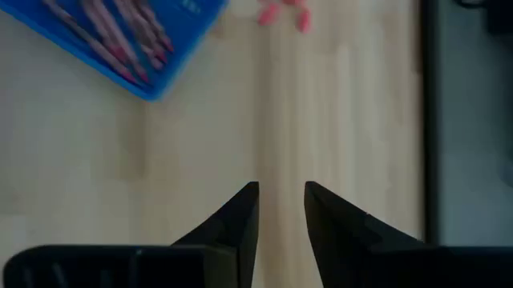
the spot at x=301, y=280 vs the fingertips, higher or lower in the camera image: Lower.
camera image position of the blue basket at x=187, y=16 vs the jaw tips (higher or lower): Higher.
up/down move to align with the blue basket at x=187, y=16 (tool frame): 8.5 cm up.
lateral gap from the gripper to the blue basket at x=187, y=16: 8.0 cm to the left.
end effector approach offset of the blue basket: 18.4 cm.
